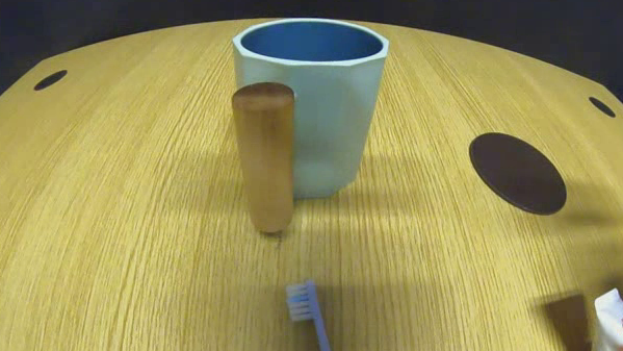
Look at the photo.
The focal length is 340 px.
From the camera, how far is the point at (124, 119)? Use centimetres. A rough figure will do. About 28 centimetres.
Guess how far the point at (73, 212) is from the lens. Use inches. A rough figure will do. The depth is 8 inches.
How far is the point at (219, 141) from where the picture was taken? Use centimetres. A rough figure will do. That's 25 centimetres.
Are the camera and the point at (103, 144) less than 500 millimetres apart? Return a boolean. True
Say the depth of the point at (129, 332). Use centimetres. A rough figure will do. Estimated at 15 centimetres.
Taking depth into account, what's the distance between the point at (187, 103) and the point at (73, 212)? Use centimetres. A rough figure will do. 15 centimetres or so.
